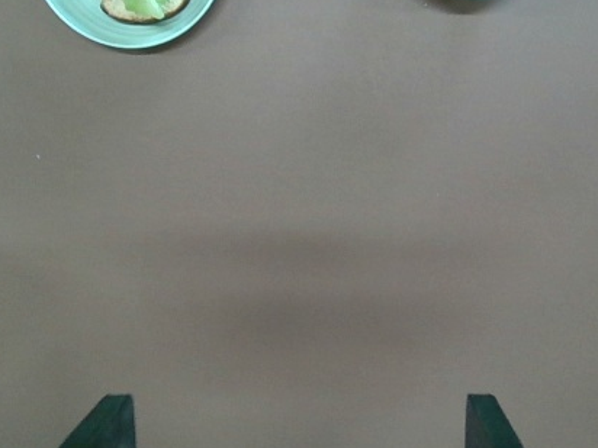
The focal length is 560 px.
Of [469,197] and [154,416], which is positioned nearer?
[469,197]

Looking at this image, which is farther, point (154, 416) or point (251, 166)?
point (154, 416)

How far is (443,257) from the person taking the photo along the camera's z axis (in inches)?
24.10

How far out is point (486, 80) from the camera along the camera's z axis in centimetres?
56.9

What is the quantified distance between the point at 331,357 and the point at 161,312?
0.198 metres

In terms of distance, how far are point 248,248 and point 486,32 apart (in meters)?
0.341

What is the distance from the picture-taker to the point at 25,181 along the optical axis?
630 millimetres

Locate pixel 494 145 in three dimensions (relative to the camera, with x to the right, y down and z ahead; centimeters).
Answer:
(20.8, -8.4, 58.2)

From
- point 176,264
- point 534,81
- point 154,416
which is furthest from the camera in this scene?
point 154,416

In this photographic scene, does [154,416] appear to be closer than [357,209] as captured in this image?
No

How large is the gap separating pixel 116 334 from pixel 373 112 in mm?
382

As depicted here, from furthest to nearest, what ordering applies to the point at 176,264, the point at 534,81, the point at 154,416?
1. the point at 154,416
2. the point at 176,264
3. the point at 534,81

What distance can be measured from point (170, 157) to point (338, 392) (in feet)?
1.068

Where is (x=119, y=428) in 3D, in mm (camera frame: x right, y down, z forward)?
(-45, 51, 147)

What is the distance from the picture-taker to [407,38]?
1.858 ft

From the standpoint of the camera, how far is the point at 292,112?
59.1 centimetres

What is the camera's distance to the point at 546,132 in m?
0.575

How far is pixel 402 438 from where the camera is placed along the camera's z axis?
662 millimetres

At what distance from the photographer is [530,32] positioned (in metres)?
0.555

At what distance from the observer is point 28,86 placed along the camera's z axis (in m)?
0.607

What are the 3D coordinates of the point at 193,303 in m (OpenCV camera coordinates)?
(-0.116, 0.089, 0.645)

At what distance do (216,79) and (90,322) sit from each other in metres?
0.311

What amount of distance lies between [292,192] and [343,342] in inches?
7.13
